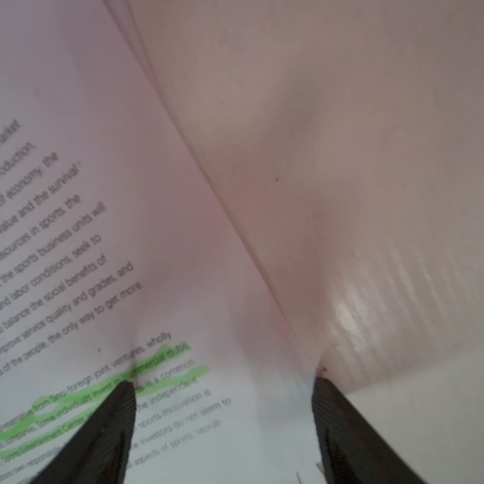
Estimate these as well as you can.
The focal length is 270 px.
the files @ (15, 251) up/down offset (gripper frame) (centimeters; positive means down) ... -4
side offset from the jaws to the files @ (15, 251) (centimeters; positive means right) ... -7
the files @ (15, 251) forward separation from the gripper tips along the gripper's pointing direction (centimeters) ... 2
